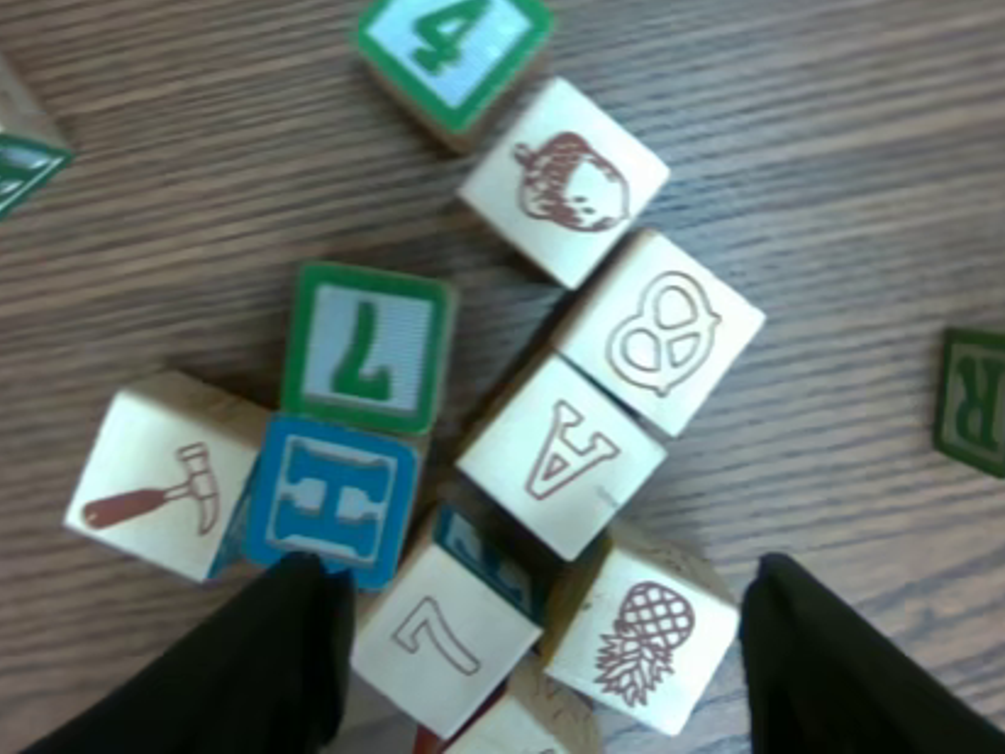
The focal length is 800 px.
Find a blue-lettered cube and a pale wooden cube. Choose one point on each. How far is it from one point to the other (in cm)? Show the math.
Blue-lettered cube: at (332, 494), depth ≈ 15.4 cm
Pale wooden cube: at (657, 330), depth ≈ 15.3 cm
Difference across the image ≈ 7.0 cm
Depth difference = 15.4 − 15.3 = 0.1 cm
Distance = √(difference across the image² + depth difference²) = √(7.0² + 0.1²) = 7.0 cm
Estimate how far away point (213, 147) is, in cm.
18.2
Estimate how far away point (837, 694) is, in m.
0.063
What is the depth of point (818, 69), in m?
0.181
